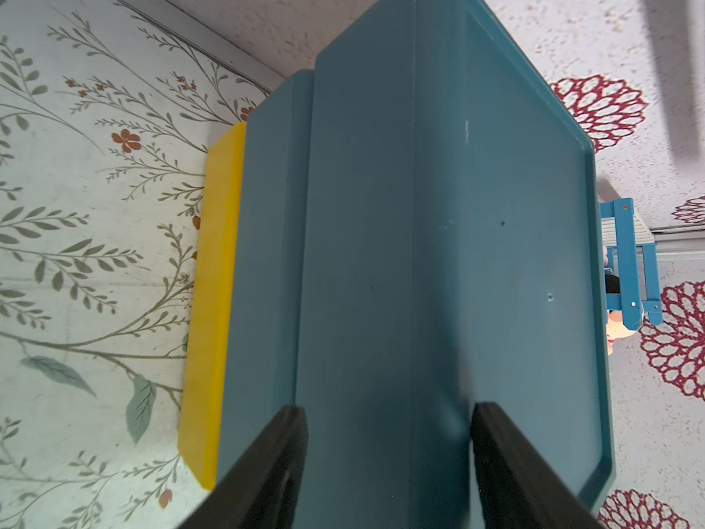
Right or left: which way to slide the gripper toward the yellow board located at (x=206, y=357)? Left
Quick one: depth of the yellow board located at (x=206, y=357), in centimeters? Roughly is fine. Around 19 centimeters
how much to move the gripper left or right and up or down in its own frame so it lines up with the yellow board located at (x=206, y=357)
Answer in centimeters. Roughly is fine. Left: 11 centimeters, then down: 5 centimeters
